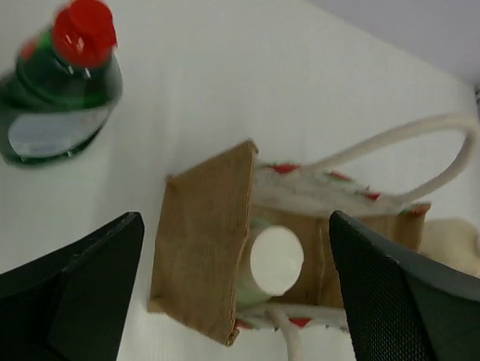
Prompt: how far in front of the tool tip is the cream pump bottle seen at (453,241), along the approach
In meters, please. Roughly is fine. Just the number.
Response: 0.14

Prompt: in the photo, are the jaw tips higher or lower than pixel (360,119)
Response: lower

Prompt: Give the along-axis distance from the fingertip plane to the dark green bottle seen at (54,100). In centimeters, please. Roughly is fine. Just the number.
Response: 9

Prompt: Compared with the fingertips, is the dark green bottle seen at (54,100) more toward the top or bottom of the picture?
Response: top

